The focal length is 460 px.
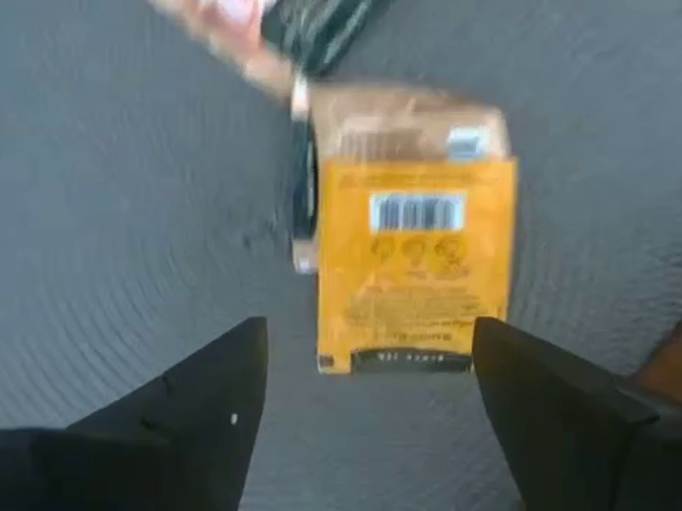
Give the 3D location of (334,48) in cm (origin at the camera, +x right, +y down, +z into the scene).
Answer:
(-0.2, -7.1, 15.8)

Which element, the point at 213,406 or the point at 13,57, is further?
the point at 13,57

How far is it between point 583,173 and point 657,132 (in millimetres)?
29

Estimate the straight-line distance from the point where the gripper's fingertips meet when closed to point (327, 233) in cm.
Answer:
5.6

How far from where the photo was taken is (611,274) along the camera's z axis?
0.168m

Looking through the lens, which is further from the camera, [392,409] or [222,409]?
[392,409]

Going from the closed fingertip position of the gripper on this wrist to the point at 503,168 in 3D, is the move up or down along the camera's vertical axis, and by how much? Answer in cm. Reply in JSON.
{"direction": "up", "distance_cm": 4.8}

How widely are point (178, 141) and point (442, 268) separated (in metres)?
0.103

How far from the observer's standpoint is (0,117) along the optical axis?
0.527 feet

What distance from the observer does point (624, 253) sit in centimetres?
16.7

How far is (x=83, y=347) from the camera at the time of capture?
0.168 m

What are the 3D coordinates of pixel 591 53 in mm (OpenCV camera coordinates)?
(88, -71, 162)

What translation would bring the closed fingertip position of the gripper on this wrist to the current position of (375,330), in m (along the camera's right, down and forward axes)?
(0.004, 0.007, 0.054)

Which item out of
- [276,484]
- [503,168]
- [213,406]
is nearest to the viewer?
[213,406]

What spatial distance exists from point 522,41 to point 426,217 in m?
0.072

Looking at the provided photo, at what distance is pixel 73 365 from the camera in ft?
0.552

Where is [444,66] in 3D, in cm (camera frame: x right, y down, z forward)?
(3.6, -6.6, 16.2)

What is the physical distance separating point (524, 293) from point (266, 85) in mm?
118

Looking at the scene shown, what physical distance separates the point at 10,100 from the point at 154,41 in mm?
56

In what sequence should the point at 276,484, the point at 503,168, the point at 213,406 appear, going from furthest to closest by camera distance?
1. the point at 276,484
2. the point at 503,168
3. the point at 213,406

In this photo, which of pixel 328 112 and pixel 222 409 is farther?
pixel 328 112

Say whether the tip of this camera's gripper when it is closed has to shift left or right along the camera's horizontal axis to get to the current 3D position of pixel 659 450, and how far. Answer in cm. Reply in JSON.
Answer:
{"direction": "right", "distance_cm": 3.0}

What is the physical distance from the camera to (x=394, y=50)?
16.1 cm

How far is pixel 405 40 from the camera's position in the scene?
16.1 centimetres

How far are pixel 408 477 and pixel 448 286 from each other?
0.248ft

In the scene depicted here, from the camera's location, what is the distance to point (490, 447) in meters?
0.172

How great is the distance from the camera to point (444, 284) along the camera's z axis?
0.158 meters
